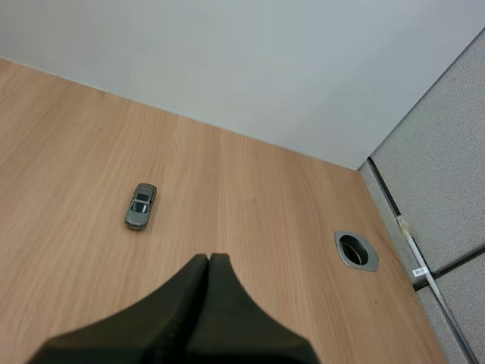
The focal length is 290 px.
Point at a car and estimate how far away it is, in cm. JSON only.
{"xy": [140, 206], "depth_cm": 35.6}
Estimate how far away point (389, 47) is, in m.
0.476
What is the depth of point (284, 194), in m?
0.515
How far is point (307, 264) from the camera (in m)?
0.425
